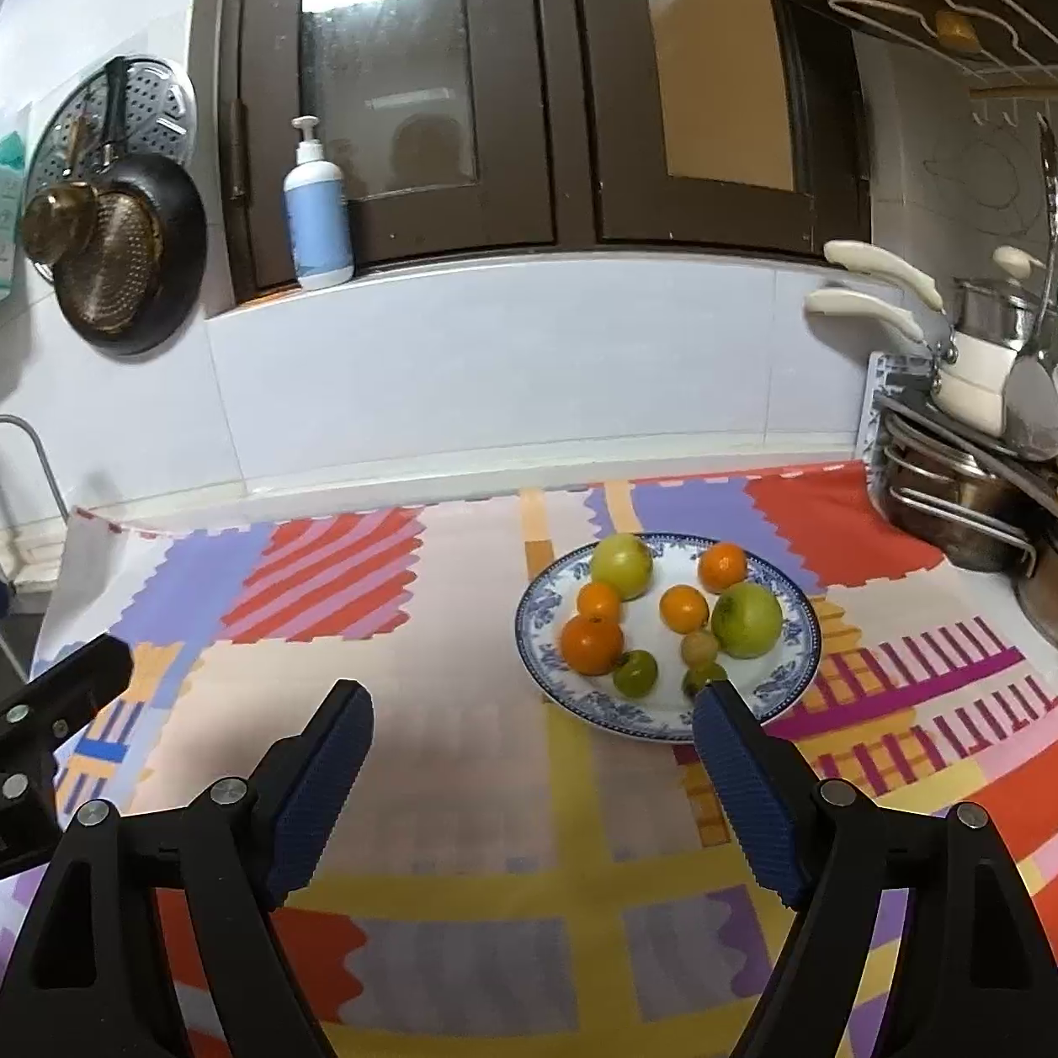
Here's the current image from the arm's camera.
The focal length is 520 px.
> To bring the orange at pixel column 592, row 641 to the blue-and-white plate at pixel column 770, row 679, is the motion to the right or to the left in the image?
Right.
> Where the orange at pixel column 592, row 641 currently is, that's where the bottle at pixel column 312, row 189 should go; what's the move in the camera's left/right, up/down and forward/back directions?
Right by 242 mm, down by 390 mm and back by 56 mm.
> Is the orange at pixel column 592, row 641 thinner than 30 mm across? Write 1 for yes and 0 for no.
0
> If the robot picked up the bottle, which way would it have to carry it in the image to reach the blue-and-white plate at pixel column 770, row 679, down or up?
Down.
